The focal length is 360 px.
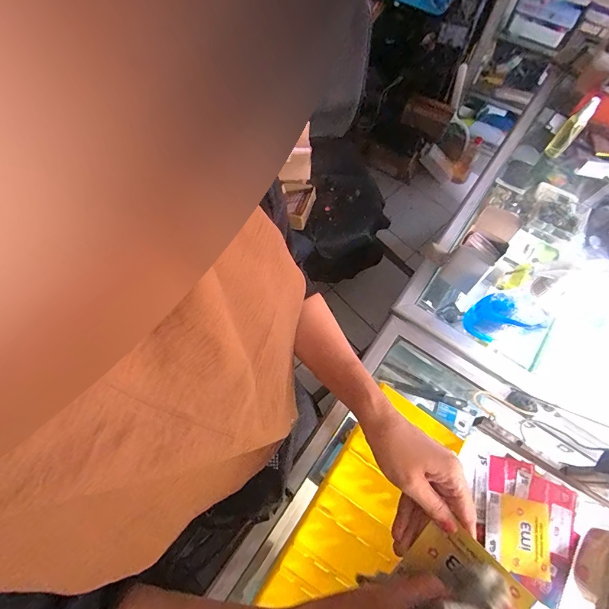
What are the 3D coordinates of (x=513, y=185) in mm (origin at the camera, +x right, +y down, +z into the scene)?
(528, -300, 902)

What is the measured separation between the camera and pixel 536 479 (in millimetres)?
505

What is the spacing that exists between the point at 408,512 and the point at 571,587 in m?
0.323

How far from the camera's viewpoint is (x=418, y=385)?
2.346 feet

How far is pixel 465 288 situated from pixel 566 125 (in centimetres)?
44.2

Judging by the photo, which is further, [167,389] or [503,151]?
[503,151]

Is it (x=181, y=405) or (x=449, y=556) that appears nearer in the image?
(x=181, y=405)

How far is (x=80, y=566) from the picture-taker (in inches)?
9.06

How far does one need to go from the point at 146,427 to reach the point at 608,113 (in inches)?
43.42

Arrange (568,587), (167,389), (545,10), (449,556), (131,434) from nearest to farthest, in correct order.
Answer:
(131,434) < (167,389) < (449,556) < (568,587) < (545,10)

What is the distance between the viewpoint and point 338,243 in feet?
4.023

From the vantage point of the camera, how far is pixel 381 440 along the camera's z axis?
0.339 meters

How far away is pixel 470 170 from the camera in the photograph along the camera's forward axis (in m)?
1.811

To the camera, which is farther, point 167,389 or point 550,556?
point 550,556

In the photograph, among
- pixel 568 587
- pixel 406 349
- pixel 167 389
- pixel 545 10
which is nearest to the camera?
pixel 167 389

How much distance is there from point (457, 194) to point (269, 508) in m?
1.862

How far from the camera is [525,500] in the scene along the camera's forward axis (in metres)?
0.493

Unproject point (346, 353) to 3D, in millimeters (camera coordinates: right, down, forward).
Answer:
(47, 55, 394)

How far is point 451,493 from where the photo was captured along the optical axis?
0.324m

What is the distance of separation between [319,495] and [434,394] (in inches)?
13.25

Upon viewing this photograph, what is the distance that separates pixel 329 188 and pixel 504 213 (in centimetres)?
74.0

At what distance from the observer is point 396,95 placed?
64.55 inches

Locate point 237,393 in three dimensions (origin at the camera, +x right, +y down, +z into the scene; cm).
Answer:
(-4.8, 6.4, 25.6)
